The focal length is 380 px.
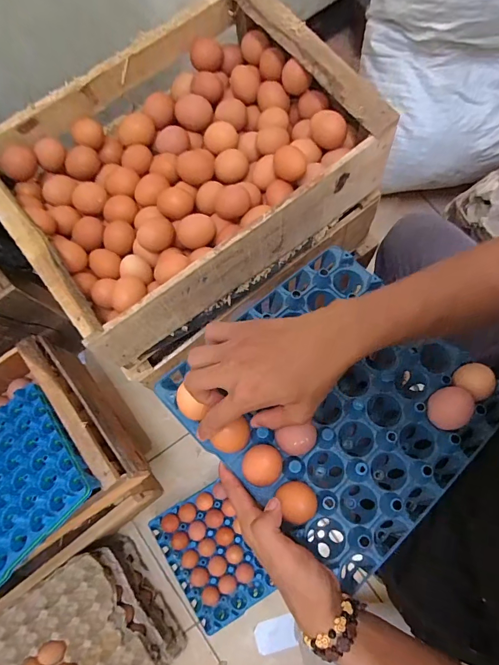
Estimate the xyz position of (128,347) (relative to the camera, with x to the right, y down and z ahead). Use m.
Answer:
(-0.165, 0.028, 0.533)

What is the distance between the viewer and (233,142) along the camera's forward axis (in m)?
0.627

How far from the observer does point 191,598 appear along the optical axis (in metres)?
0.792

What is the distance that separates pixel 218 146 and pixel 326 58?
187 mm

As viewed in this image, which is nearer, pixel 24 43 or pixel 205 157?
pixel 205 157

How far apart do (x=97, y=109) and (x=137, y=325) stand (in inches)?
14.43

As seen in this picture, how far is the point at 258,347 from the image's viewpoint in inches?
12.07

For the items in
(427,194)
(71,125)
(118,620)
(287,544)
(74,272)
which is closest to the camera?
(287,544)

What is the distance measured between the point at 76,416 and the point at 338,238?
0.571 meters

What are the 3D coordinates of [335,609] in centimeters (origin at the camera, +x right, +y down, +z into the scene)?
(6.9, 22.1, 26.3)

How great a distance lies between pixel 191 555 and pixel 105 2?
1234 millimetres

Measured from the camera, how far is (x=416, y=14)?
859 millimetres

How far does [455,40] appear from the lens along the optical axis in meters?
0.856

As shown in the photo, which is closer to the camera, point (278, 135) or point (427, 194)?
point (278, 135)

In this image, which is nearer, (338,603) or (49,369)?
(338,603)

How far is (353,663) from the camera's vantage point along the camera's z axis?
0.248 meters

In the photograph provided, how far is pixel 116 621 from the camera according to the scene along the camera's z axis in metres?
0.702

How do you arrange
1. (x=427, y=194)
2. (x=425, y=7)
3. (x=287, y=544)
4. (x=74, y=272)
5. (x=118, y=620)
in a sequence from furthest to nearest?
(x=427, y=194), (x=425, y=7), (x=118, y=620), (x=74, y=272), (x=287, y=544)

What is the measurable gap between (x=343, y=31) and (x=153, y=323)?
1.307 m

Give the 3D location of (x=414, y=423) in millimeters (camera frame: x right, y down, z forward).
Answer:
(178, 101, 381)

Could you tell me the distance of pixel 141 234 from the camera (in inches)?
21.36

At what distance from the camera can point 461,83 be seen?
2.968 feet

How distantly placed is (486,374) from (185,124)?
1.882ft
